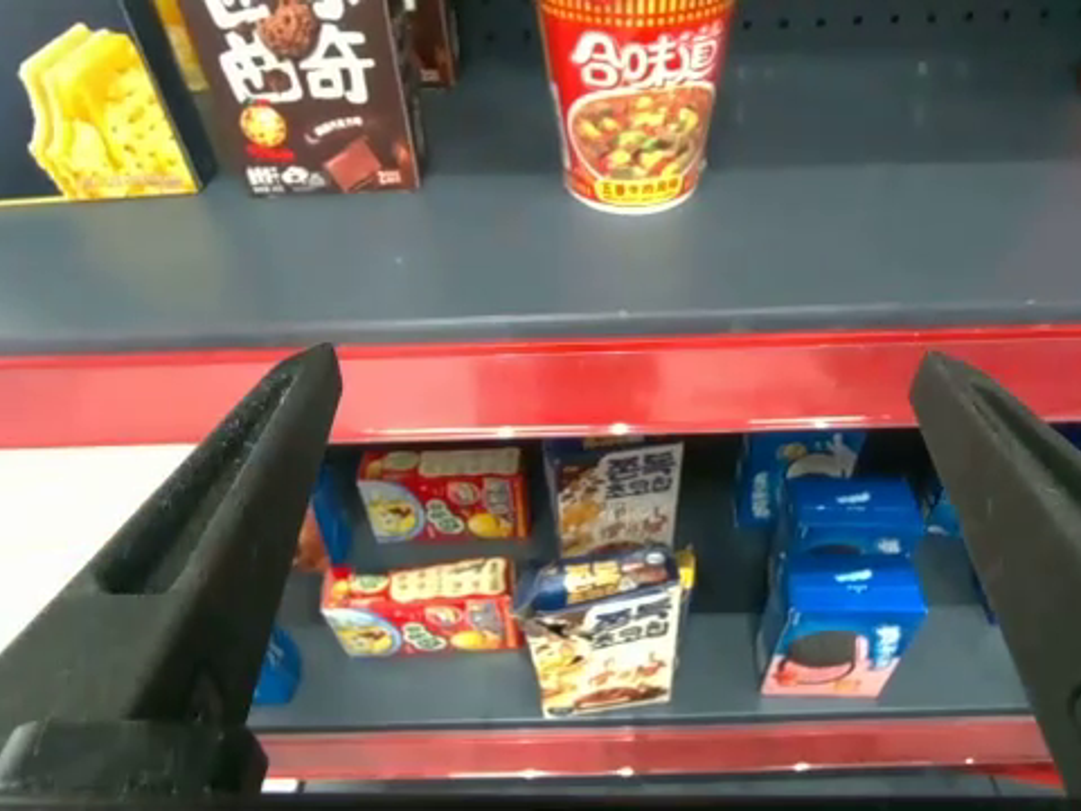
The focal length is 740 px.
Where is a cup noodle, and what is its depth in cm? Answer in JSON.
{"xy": [631, 95], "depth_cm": 30.6}
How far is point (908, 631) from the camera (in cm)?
53.4
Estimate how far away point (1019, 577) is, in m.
0.094
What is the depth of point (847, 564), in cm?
54.4
